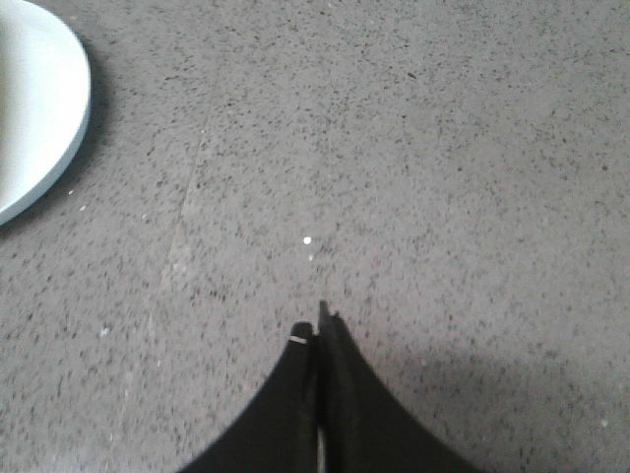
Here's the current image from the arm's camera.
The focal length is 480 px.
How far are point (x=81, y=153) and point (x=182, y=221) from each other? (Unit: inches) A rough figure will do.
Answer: 3 in.
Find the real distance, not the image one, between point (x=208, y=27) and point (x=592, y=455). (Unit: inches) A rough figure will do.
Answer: 13 in.
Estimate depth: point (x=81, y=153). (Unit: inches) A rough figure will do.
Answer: 11 in.
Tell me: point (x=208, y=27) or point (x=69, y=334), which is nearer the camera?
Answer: Point (x=69, y=334).
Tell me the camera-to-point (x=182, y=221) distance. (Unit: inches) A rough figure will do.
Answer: 11 in.
